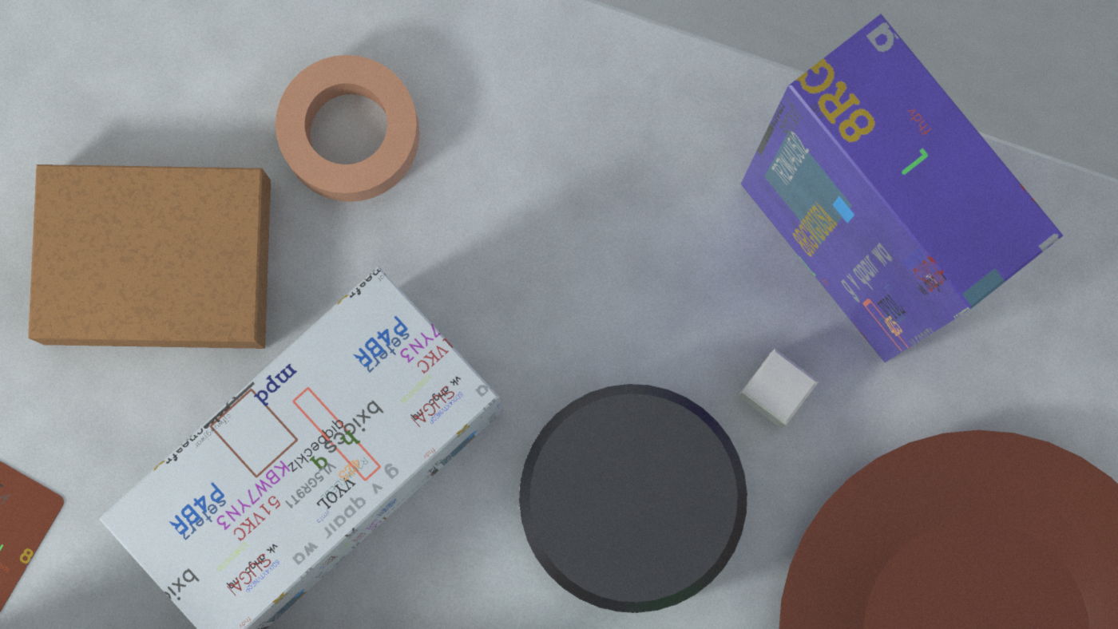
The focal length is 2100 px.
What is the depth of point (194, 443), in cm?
74.6
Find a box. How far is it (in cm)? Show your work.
Position in the image: (150, 256)
Edge pixels: (32, 254), (267, 258)
Size in pixels = √((267 - 32)² + (258 - 254)²) = 235 px
Actual size ≈ 8.9 cm
Distance = focal length · actual size / size in pixels = 2100 · 8.9 / 235 = 79.5 cm
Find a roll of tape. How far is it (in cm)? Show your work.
Position in the image: (328, 87)
Edge pixels: (315, 62), (380, 193)
Size in pixels = √((380 - 315)² + (193 - 62)²) = 146 px
Actual size ≈ 5.7 cm
Distance = focal length · actual size / size in pixels = 2100 · 5.7 / 146 = 82.0 cm
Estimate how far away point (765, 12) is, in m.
1.516
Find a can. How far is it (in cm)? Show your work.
Position in the image: (632, 498)
Edge pixels: (519, 498), (747, 498)
Size in pixels = 747 - 519 = 228 px
Actual size ≈ 8.4 cm
Distance = focal length · actual size / size in pixels = 2100 · 8.4 / 228 = 77.4 cm
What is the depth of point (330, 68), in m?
0.813
